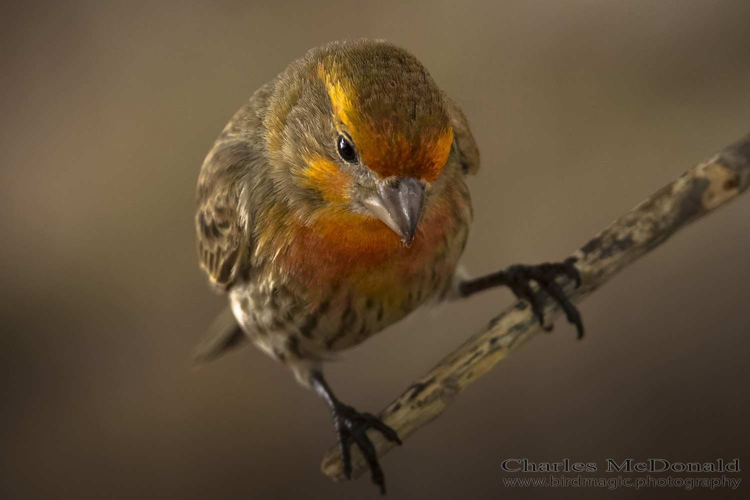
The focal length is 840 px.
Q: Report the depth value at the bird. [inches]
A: 5.0
